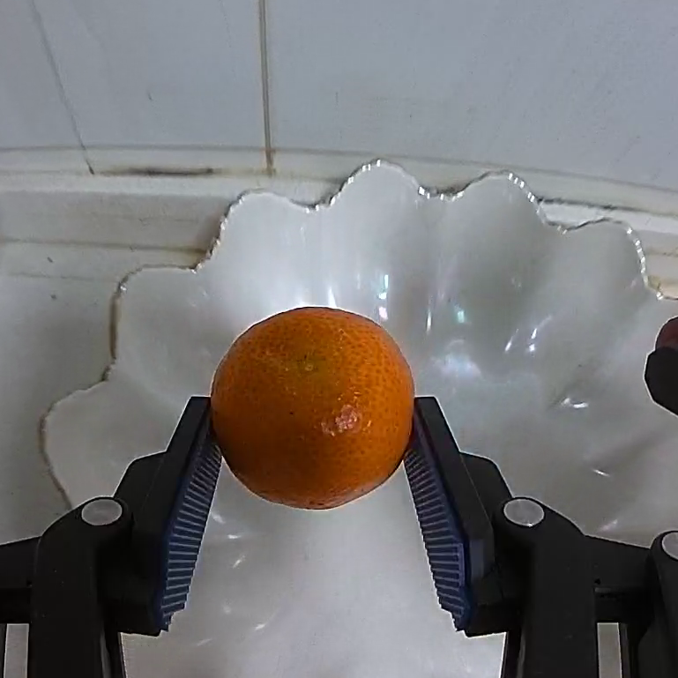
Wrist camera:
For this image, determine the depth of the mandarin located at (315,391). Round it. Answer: It's 10 cm away.
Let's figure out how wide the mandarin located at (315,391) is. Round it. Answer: 4 cm or so.
